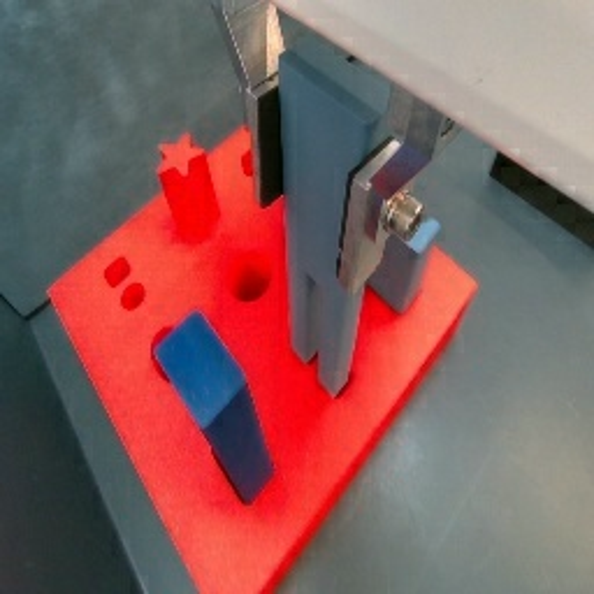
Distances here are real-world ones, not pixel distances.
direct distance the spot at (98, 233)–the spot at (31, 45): 13.0 cm.
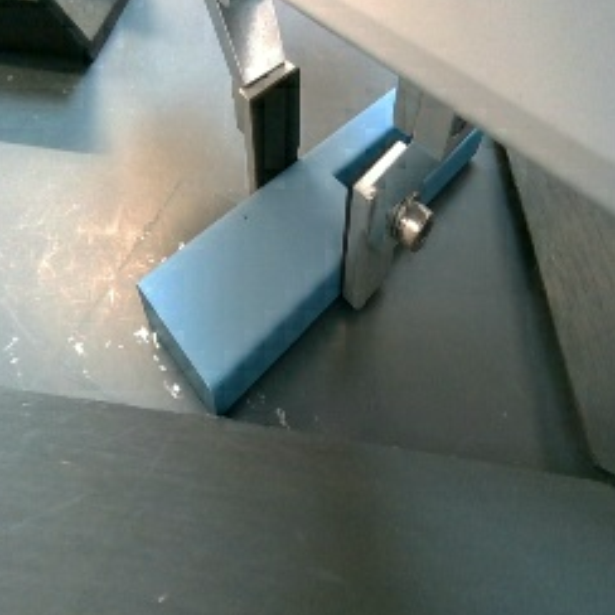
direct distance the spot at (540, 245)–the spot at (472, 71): 10.2 cm.
